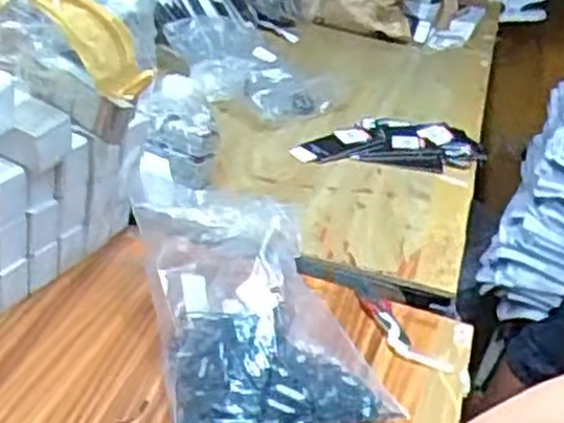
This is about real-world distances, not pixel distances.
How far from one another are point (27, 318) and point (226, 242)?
19.1 centimetres

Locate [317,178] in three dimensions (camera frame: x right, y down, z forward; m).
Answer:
(0.043, -0.040, 1.021)

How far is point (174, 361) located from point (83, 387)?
3.08 inches

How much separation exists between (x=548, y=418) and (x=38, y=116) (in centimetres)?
46.6

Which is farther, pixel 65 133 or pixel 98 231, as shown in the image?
pixel 98 231

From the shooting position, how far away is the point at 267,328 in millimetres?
638

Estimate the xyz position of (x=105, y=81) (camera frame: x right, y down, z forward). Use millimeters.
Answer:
(-142, -104, 651)

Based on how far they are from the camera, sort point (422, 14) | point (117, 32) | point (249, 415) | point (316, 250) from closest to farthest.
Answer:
point (249, 415) < point (117, 32) < point (316, 250) < point (422, 14)

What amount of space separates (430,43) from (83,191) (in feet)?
3.433

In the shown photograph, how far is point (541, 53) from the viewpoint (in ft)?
7.050

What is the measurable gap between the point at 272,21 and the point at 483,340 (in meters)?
0.981

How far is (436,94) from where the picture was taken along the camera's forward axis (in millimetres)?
1368

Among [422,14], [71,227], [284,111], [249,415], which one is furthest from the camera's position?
[422,14]

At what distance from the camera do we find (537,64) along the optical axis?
2.175 m

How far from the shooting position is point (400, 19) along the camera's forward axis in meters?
1.580

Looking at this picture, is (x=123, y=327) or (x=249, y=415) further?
(x=123, y=327)

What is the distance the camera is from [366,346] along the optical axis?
2.554 ft

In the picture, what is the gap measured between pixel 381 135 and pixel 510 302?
2.861ft

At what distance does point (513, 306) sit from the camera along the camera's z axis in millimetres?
1884

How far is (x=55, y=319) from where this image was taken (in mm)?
699

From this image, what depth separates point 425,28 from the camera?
1611 millimetres

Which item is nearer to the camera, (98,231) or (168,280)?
(168,280)

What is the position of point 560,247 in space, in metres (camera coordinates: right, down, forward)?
(0.583, 0.078, 1.779)
